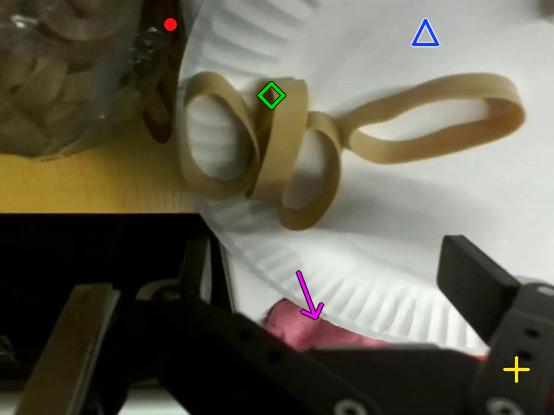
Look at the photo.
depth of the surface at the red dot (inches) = 7
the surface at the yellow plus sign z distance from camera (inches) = 3
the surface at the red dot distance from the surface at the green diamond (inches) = 3
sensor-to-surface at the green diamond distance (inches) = 6
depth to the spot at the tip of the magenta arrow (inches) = 10
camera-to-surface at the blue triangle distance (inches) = 5
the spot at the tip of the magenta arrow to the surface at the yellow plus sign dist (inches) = 7
